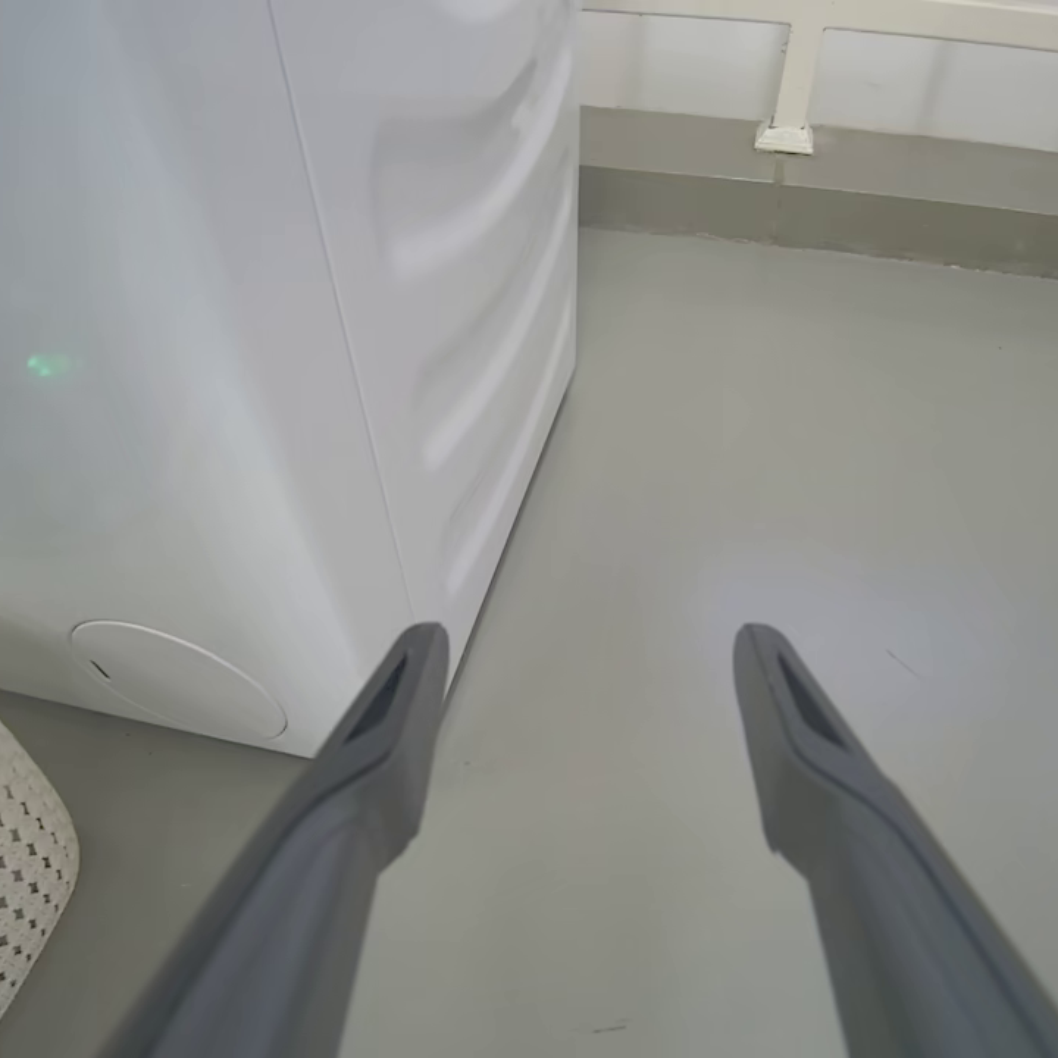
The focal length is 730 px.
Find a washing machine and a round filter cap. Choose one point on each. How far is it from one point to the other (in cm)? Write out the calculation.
Washing machine: pixel (68, 294), depth ≈ 18.4 cm
Round filter cap: pixel (178, 678), depth ≈ 33.9 cm
Gap in the image plane ≈ 14.0 cm
Depth gap = 33.9 − 18.4 = 15.5 cm
Distance = √(gap in the image plane² + depth gap²) = √(14.0² + 15.5²) = 20.9 cm
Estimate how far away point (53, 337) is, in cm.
19.6
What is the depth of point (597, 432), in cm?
62.1
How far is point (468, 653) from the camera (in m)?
0.456
